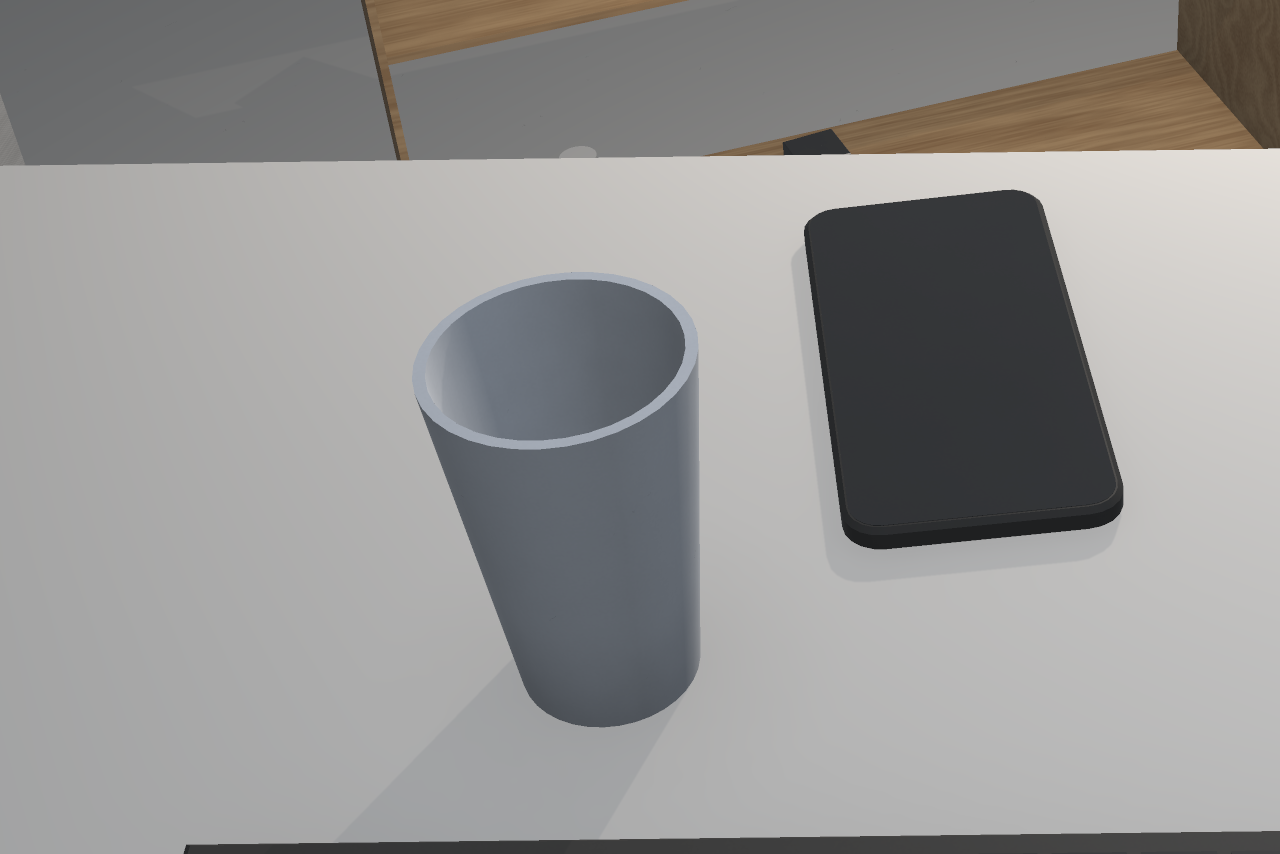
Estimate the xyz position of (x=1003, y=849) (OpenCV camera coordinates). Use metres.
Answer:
(0.080, 0.093, 0.480)

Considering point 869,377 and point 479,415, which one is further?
point 869,377

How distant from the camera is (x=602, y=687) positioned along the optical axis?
0.53m

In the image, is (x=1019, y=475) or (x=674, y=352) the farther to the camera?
(x=1019, y=475)

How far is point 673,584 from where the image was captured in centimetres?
51.9

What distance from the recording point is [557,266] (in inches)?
27.59

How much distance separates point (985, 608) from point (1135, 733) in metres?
0.06

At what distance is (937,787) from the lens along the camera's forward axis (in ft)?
1.69

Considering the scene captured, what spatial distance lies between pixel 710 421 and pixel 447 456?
15.3 centimetres

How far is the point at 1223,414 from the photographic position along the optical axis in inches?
23.82

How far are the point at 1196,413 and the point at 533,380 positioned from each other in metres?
0.20

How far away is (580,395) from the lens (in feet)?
1.77

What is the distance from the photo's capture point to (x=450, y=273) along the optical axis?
0.70 metres

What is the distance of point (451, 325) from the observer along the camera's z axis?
1.683 ft

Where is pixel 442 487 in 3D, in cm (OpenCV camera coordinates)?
(-5.6, 1.7, 62.2)

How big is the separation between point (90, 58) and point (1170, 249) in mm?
1721

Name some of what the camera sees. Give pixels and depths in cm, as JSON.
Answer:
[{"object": "phone", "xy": [955, 374], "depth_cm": 62.0}]

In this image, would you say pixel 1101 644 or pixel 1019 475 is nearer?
pixel 1101 644
